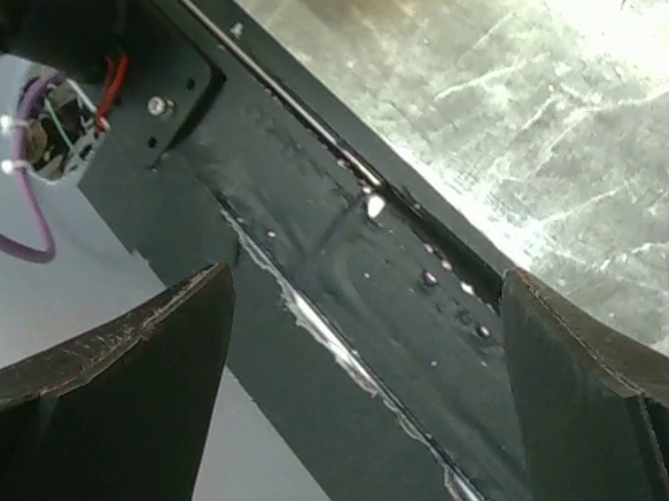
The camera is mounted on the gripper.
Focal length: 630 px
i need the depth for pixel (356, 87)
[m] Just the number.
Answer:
0.299
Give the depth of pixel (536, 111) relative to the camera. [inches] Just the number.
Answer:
9.9
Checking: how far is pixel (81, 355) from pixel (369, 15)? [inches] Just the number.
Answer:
9.6
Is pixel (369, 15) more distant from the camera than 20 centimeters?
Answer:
yes
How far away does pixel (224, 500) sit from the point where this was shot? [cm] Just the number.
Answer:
32.7
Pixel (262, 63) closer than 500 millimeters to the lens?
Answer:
yes
